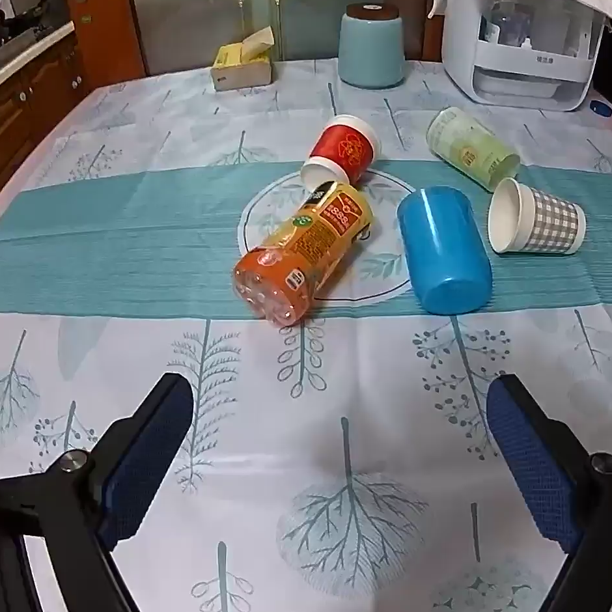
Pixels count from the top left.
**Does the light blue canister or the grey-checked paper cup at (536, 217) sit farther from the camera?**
the light blue canister

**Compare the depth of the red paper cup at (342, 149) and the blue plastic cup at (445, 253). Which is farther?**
the red paper cup

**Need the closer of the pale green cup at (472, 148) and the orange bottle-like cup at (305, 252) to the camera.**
the orange bottle-like cup

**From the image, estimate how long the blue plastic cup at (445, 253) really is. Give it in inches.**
roughly 4.5 inches

